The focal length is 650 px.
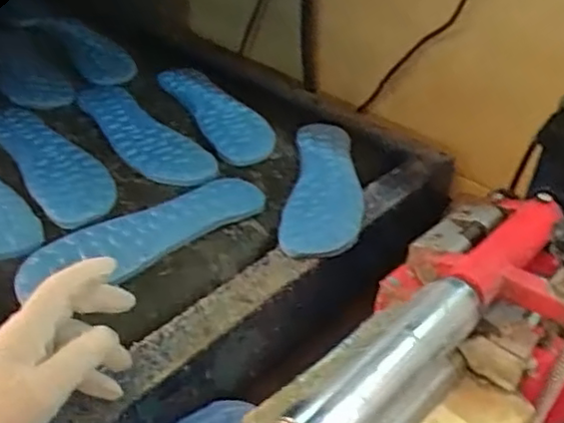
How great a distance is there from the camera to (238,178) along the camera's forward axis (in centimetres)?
74.1

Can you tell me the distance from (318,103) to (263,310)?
1.223 feet

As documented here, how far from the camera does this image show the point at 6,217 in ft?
2.157

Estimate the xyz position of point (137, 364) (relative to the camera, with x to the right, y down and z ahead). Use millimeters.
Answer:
(-115, 122, 526)

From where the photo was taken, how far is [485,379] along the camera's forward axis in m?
0.417

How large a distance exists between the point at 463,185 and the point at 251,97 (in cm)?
30.9

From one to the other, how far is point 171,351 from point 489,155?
1.672 ft

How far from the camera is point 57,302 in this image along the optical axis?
436mm

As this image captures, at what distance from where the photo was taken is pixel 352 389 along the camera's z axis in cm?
33.3

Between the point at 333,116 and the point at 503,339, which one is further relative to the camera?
the point at 333,116

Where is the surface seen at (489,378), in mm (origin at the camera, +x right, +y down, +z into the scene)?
(133, 107, 414)

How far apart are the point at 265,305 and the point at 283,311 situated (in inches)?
1.28

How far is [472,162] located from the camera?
0.856 meters

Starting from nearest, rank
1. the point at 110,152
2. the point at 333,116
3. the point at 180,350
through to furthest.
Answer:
the point at 180,350
the point at 110,152
the point at 333,116

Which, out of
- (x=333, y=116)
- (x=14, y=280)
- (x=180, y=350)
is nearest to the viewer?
(x=180, y=350)

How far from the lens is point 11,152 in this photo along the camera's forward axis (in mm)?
763

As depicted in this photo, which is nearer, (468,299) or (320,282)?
(468,299)

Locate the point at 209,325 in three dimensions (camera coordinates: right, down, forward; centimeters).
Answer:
(-6.2, 9.7, 55.8)

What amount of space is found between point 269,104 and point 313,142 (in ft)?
0.395

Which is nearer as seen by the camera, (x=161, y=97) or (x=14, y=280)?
(x=14, y=280)

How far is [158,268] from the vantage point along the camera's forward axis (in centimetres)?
61.7

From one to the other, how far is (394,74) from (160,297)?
39.0 centimetres

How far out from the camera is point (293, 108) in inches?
34.57
